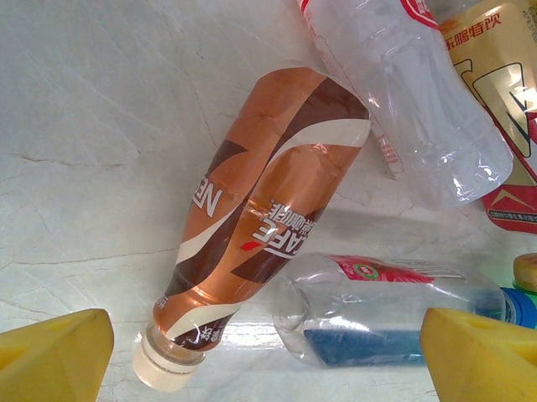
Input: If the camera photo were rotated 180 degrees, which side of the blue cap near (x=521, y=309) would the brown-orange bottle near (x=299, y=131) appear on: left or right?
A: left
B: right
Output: B: right
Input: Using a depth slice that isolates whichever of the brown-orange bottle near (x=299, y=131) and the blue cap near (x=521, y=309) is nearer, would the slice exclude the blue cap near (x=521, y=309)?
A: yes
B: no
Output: A: yes
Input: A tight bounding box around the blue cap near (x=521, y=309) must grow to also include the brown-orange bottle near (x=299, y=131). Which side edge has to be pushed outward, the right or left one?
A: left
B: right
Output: A: left
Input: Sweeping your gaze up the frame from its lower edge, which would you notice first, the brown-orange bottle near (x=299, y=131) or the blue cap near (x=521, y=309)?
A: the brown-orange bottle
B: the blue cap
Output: B: the blue cap
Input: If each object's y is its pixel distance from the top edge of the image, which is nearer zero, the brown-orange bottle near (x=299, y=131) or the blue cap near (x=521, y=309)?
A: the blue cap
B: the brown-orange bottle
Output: B: the brown-orange bottle
